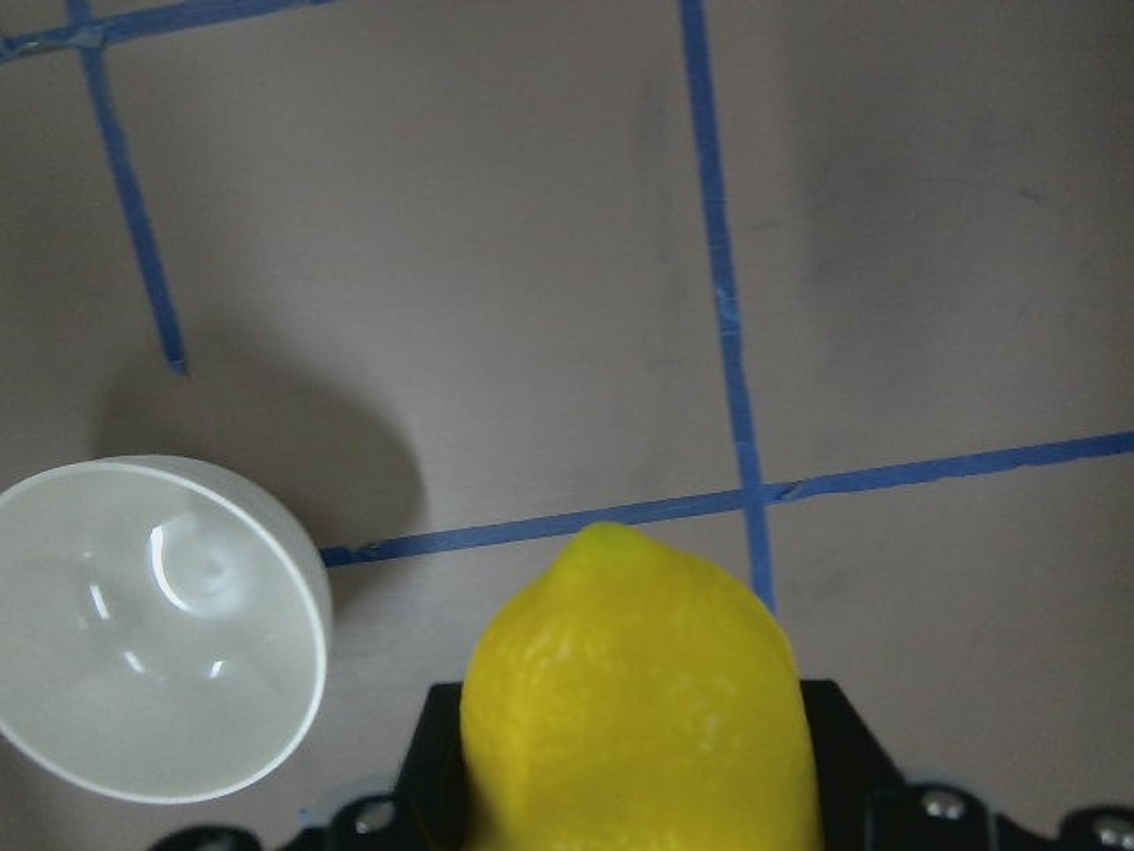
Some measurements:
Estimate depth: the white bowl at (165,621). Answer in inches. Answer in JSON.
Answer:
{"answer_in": 15.5}
